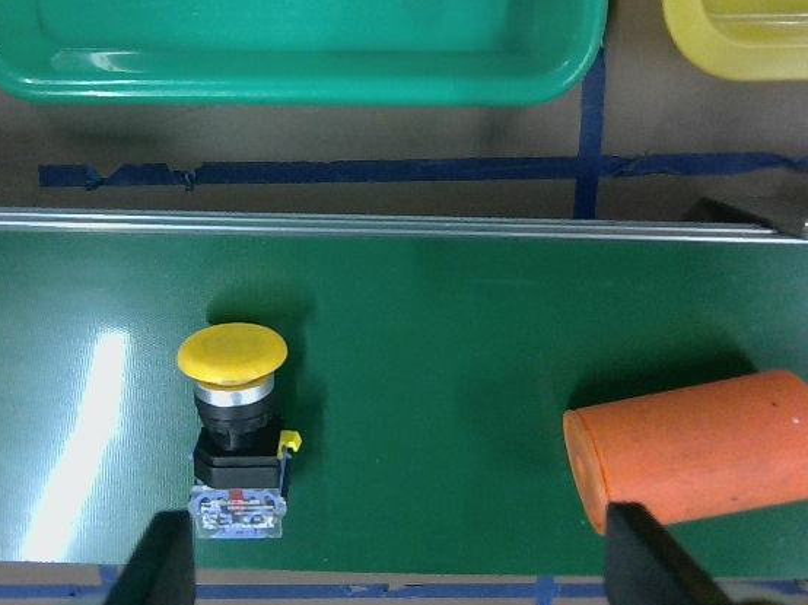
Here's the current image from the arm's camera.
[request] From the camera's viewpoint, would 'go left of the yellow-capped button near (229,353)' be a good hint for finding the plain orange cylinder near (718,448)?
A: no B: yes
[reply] A
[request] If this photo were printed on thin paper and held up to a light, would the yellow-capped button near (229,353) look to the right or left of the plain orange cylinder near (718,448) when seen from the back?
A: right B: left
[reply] A
